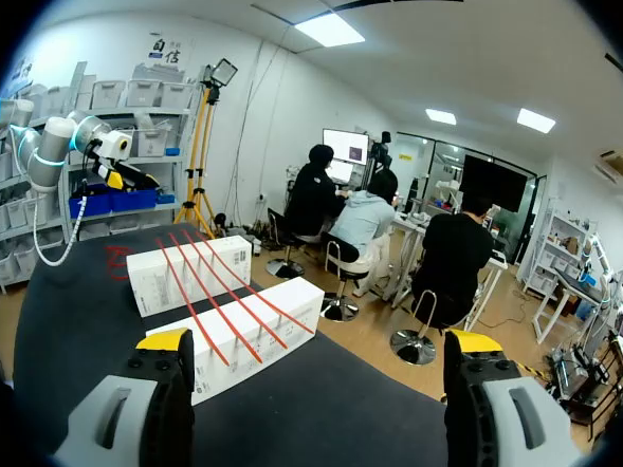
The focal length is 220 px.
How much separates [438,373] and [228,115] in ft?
10.55

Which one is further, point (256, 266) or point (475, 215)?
point (256, 266)

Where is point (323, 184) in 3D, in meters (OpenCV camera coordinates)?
(0.095, -0.408, 1.819)

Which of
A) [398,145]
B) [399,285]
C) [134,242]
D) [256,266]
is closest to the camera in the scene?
[134,242]

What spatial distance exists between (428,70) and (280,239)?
2812 mm

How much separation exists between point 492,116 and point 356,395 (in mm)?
4238

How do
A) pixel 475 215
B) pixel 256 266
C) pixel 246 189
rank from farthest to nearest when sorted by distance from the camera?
pixel 246 189 > pixel 256 266 > pixel 475 215

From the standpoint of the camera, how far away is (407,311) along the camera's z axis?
5.979 feet

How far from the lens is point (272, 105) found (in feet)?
8.65

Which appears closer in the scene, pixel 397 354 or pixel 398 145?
pixel 397 354

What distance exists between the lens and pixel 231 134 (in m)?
2.39

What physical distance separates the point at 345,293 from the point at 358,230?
33.35 inches

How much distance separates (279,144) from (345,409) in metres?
3.17

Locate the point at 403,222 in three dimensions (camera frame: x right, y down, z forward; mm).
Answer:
(732, -91, 1675)

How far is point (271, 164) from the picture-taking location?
301.4cm

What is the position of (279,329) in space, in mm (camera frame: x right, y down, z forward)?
(-47, 139, 303)

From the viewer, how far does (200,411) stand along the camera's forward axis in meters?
0.20

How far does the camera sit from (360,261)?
1.40 m

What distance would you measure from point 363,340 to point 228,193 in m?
2.27

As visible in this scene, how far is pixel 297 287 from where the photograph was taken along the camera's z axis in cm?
36.5

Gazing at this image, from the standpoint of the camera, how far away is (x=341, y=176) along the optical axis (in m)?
2.53

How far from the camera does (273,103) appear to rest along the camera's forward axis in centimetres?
263.0

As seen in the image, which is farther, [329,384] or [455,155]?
[455,155]
